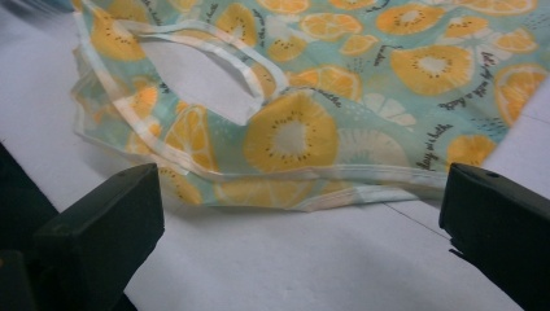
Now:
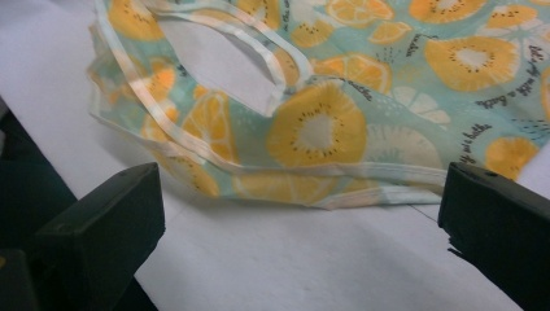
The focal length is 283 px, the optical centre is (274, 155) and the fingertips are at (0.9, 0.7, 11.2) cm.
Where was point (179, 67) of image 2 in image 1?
[161, 85]
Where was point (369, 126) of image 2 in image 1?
[339, 130]
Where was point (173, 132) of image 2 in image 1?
[156, 146]
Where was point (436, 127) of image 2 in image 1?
[402, 129]
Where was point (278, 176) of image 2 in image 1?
[257, 182]
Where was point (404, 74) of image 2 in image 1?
[372, 82]
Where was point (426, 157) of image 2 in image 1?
[393, 156]
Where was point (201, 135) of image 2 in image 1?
[183, 147]
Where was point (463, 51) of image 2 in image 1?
[425, 58]
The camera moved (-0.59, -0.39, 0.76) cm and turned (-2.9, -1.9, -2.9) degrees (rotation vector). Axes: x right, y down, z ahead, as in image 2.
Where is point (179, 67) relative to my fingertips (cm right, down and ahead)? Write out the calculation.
Same point in image 1: (161, 85)
Lens distortion: small
Without the rotation = (161, 85) rotated by (2.9, 1.9, 2.9) degrees = (174, 65)
Parallax in x = 174 - 179 = -5 px, too small to triangulate
Estimated depth ≈ 19.5 cm
Right of the camera = (x - centre x) · depth / focal length = (179 - 274) · 19.5 / 283 = -6.5 cm
Down from the camera = (y - centre y) · depth / focal length = (67 - 155) · 19.5 / 283 = -6.1 cm
Offset = (right, down, depth) - fingertips = (-6.5, -6.1, 19.5) - (0.9, 0.7, 11.2) = (-7.4, -6.8, 8.3) cm
Would the fingertips close on that exact spot? no
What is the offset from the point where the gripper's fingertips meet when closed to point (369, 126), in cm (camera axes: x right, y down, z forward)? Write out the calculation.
Same point in image 1: (339, 130)
Lens distortion: small
Without the rotation = (339, 130) rotated by (2.9, 1.9, 2.9) degrees = (351, 119)
Parallax in x = 351 - 369 = -18 px
Pixels from centre = 351 - 274 = 77 px
Depth = (focal length · move right - pixels from centre · move ahead) / parallax = (283 · (-0.59) - 77 · 0.76) / (-18) = (-166.97 - 58.52) / (-18) = -225.49 / (-18) = 12.5 cm
Right of the camera = (x - centre x) · depth / focal length = (369 - 274) · 12.5 / 283 = 4.2 cm
Down from the camera = (y - centre y) · depth / focal length = (126 - 155) · 12.5 / 283 = -1.3 cm
Offset = (right, down, depth) - fingertips = (4.2, -1.3, 12.5) - (0.9, 0.7, 11.2) = (3.3, -2.0, 1.3) cm
Would the fingertips close on that exact spot? no
